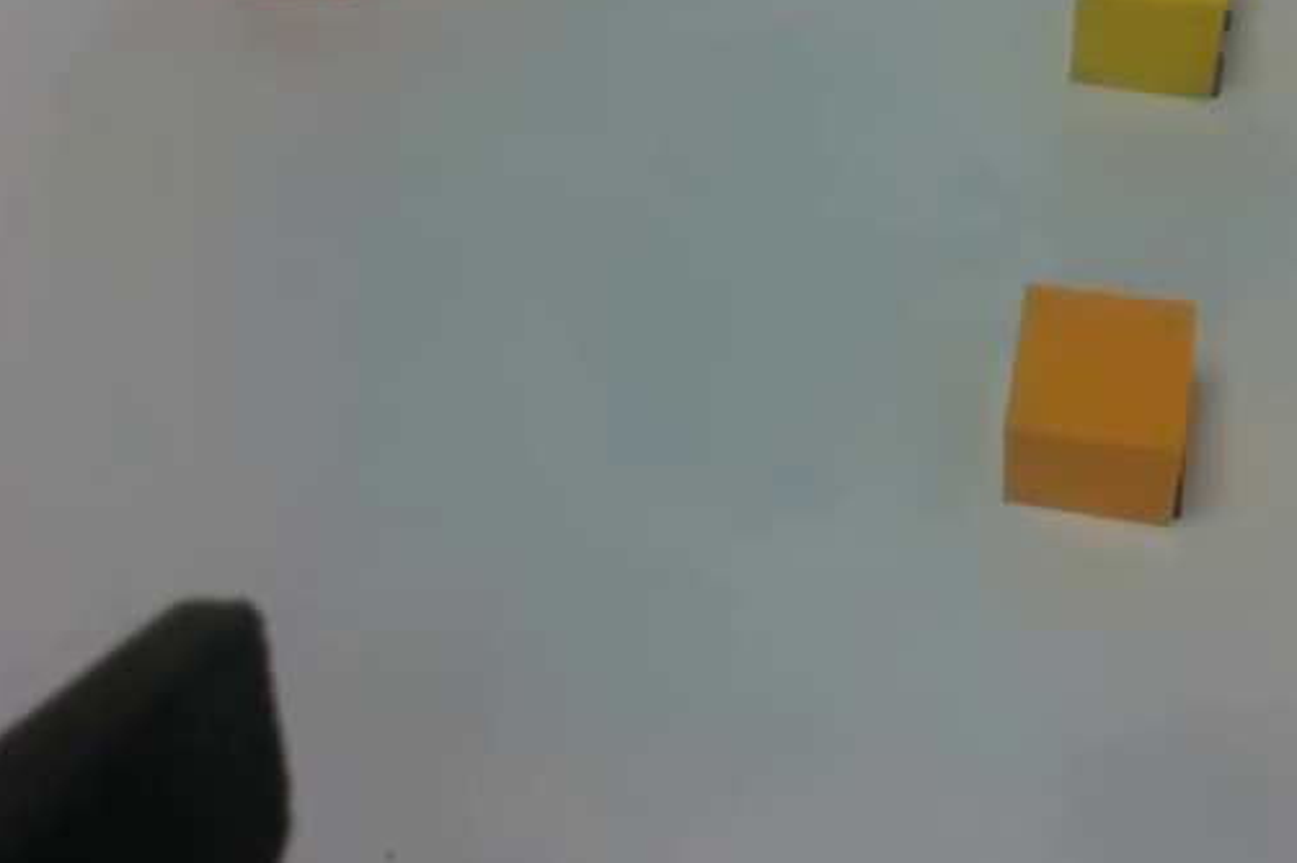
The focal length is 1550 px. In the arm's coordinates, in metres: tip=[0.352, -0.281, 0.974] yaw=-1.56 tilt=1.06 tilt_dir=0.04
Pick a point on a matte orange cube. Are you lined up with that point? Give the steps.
Matte orange cube: pixel (1101, 360)
Going straight down, the gripper lands: below the picture
Offset right in the picture ≈ 0.062 m
Offset up in the picture ≈ 0.150 m
Picture right, in the arm's axes = (cos(yaw), sin(yaw)) = (cos(-1.56), sin(-1.56)) = (0.011, -1.000)
Picture up, in the arm's axes = (-sin(yaw), cos(yaw)) = (1.000, 0.011)
Move = offset right × picture right + offset up × picture up = 0.062 × (0.011, -1.000) + 0.150 × (1.000, 0.011) = (0.151, -0.060) m
New position = tip + move = (0.352, -0.281) + (0.151, -0.060) = (0.503, -0.341) m
Length of the move = √(0.151² + (-0.060)²) = 0.162 m
Lined up (within 0.02 m)? 0.162 ≥ 0.02, so no
